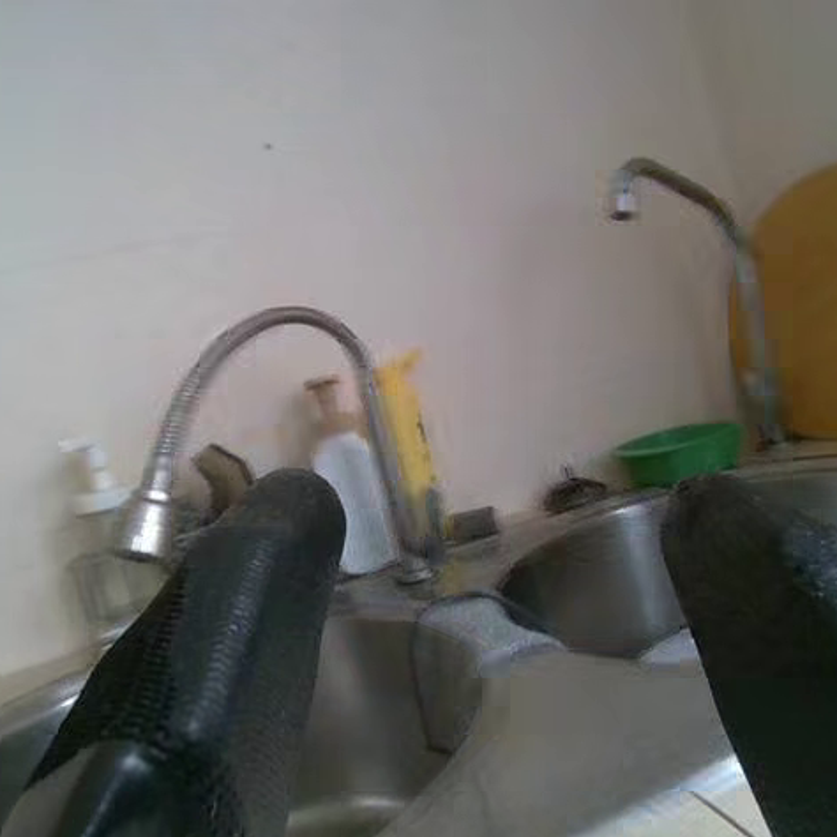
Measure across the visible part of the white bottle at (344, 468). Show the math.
Physical size ≈ 18.9 cm
Opposite edges: (320, 378), (373, 570)
Apparent size = √((373 − 320)² + (570 − 378)²) = 199 px
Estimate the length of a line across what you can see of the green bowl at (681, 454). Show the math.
Physical size ≈ 12.9 cm
Opposite edges: (626, 468), (742, 439)
Apparent size = √((742 − 626)² + (468 − 439)²) = 120 px
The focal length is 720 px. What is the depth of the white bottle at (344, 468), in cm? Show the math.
Distance = focal length × physical size / apparent size = 720 × 18.9 / 199 = 68.4 cm
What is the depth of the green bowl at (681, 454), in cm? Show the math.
Distance = focal length × physical size / apparent size = 720 × 12.9 / 120 = 77.4 cm
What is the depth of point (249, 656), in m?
0.063
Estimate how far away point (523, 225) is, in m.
0.836
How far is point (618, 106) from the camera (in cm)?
87.7
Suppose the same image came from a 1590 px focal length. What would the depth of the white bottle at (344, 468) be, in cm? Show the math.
Distance = focal length × physical size / apparent size = 1590 × 18.9 / 199 = 151.0 cm
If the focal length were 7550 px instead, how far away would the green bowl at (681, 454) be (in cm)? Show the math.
Distance = focal length × physical size / apparent size = 7550 × 12.9 / 120 = 811.6 cm
